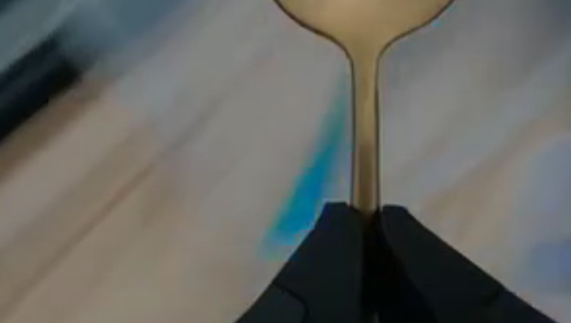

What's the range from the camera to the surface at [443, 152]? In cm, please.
27.4
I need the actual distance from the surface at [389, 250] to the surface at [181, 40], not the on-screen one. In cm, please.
24.2
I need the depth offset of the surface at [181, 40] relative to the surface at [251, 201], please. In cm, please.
4.1
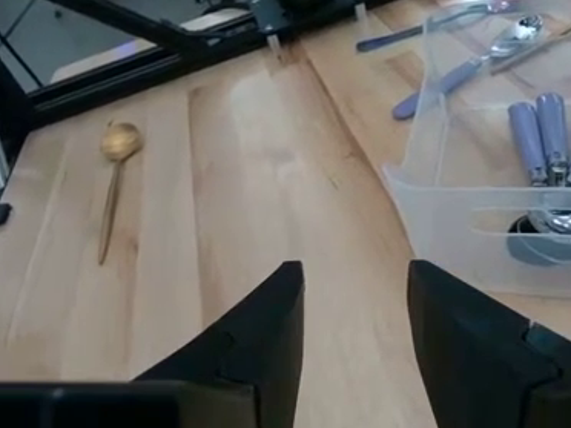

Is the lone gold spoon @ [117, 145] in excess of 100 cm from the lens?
No
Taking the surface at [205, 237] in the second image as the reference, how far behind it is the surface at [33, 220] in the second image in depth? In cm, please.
8.6
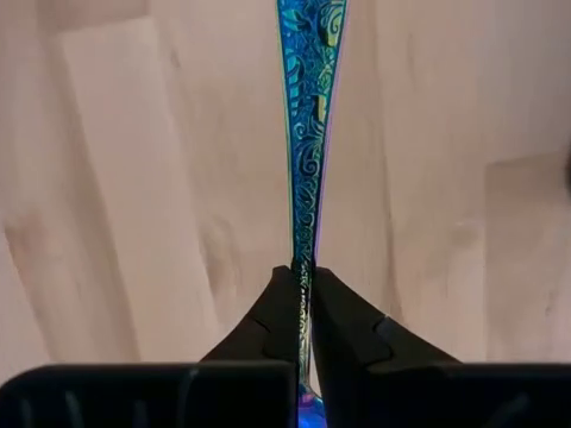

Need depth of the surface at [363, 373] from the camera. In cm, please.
6.4
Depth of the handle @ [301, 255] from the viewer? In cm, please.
10.7
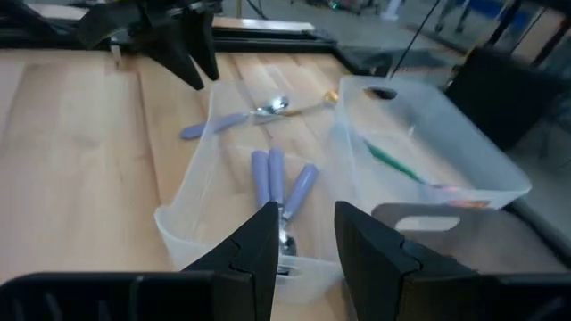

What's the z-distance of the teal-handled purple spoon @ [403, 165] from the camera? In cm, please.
37.8
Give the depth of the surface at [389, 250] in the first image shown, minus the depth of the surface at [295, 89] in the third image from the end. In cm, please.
-39.5
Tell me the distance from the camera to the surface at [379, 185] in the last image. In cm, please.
35.1
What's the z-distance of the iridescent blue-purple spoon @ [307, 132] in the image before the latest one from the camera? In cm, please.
9.7
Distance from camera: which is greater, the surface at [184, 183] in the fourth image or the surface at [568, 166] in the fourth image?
surface at [568, 166] in the fourth image
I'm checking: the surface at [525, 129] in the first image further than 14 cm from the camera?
Yes
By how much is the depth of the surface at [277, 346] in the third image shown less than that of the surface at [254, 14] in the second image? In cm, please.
52.5
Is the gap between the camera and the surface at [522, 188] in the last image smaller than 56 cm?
Yes
